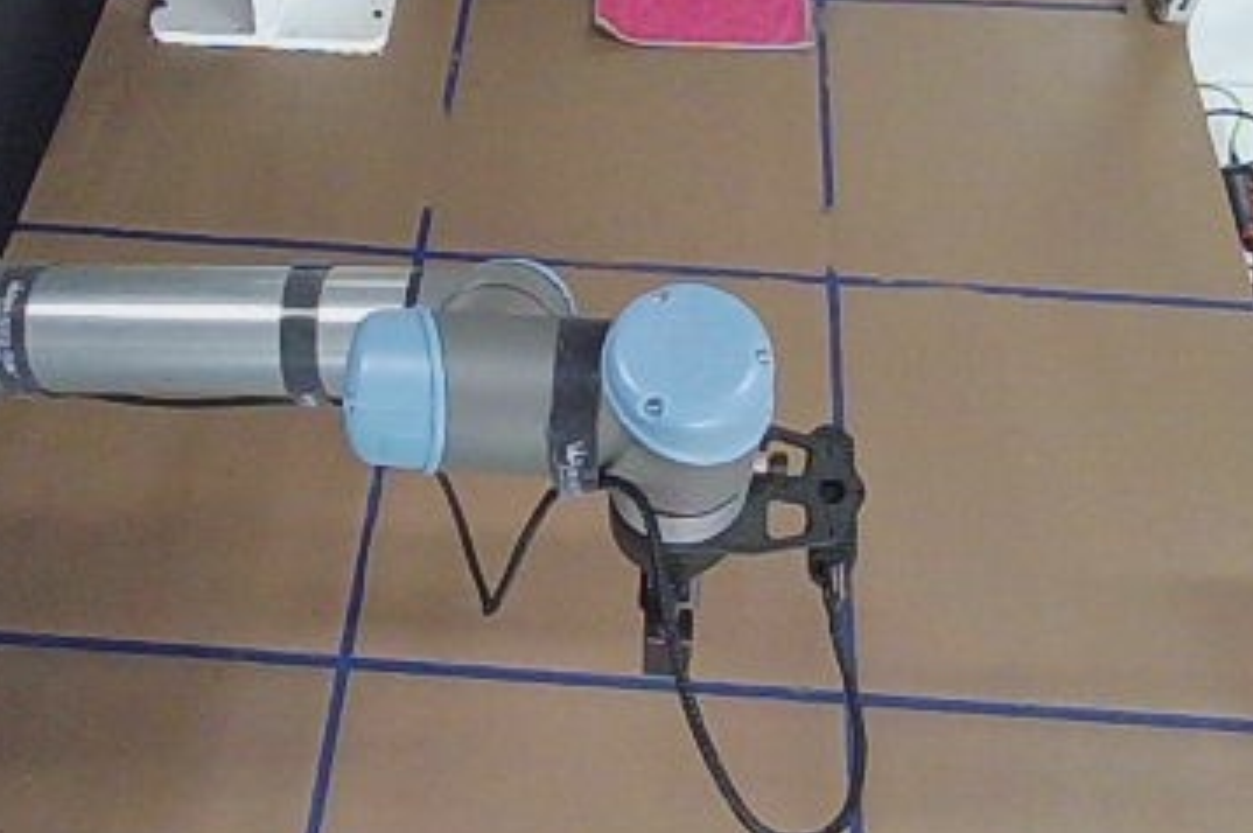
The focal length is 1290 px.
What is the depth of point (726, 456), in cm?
57.3
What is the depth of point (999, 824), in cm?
95.1
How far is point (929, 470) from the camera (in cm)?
111.8
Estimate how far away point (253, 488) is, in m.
1.104
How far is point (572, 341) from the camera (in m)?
0.583
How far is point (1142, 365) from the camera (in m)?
1.183
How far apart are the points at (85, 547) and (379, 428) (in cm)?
61.3
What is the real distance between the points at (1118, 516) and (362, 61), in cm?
87.7
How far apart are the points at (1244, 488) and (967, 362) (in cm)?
25.1
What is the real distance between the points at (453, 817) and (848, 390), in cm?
49.7
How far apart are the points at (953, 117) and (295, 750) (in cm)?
89.0
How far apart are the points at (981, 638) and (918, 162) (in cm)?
50.3
